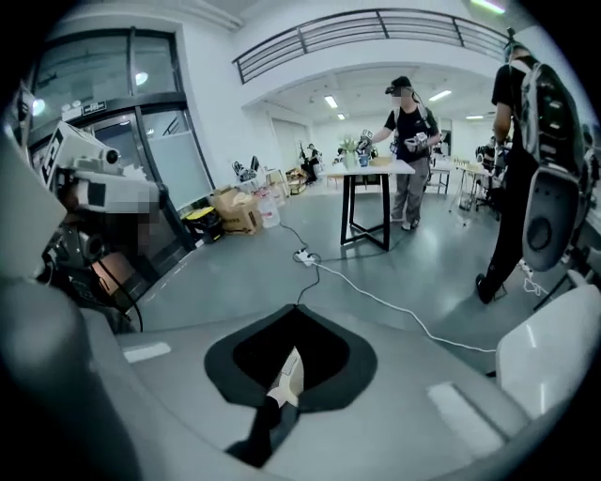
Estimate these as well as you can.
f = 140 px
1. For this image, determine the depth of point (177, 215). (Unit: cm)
177.7 centimeters
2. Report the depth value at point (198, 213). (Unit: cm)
198.0 centimeters
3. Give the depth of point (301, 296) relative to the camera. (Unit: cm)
103.0 centimeters
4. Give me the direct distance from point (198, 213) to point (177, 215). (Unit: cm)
32.4 centimeters
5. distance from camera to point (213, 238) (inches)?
83.2 inches
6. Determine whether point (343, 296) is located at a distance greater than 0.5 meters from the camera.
yes
